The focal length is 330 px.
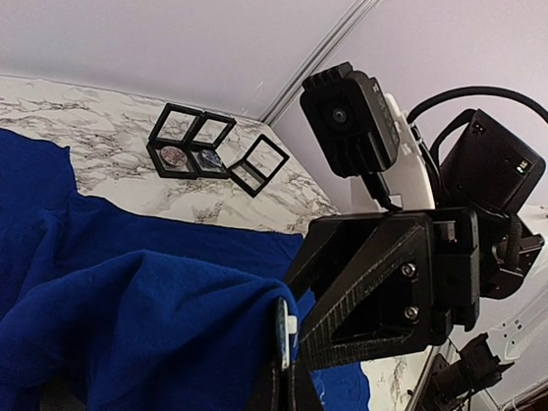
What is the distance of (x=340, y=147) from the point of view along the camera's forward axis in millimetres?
161

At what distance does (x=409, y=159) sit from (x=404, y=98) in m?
0.656

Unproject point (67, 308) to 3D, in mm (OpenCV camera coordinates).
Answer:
(-92, 46, 124)

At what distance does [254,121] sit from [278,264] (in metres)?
0.489

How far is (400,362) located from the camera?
1.627ft

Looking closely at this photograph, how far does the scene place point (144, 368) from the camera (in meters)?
0.111

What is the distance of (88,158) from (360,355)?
39.9 centimetres

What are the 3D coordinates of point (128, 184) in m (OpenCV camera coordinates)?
(-0.190, -0.027, 0.403)

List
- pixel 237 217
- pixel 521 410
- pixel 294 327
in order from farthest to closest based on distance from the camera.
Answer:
1. pixel 521 410
2. pixel 237 217
3. pixel 294 327

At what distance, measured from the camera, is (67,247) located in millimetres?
275

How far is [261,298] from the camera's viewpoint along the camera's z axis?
10.4 centimetres

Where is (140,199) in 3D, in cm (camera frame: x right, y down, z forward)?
(-17.0, -0.8, 40.1)

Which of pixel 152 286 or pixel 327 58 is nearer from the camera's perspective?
pixel 152 286

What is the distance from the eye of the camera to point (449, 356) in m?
0.620

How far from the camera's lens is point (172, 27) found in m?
0.532

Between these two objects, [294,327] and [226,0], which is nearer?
[294,327]

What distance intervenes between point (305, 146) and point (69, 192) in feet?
2.155

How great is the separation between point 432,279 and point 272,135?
75.1 centimetres

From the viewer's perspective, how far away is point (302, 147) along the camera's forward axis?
2.889 ft

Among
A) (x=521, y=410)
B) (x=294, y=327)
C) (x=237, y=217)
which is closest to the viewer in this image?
(x=294, y=327)

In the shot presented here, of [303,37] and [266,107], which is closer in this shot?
[303,37]

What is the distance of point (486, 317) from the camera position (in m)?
0.631

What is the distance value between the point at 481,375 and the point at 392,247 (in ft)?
1.563
